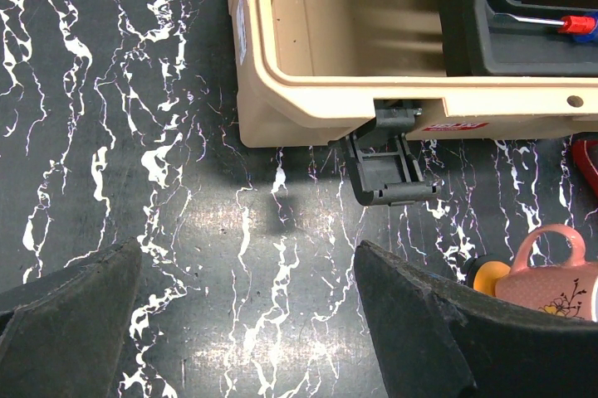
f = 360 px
<question>Bucketing x into two bins where bin 0 is the right half, which does the handle @ [575, 260] fall in, column 1 or column 0?
A. column 0
B. column 1</question>
<answer>A.</answer>
<question>Would cropping away the left half of this picture keep the flowered pink cup @ [566, 289] in view?
A. no
B. yes</question>
<answer>B.</answer>
<question>In standard image coordinates, is the x value of the flowered pink cup @ [566, 289] less than half the image width?
A. no
B. yes</question>
<answer>A.</answer>
<question>Is the handle @ [575, 260] neither left of the centre nor in the exact middle of the photo?
A. yes
B. no</question>
<answer>A.</answer>
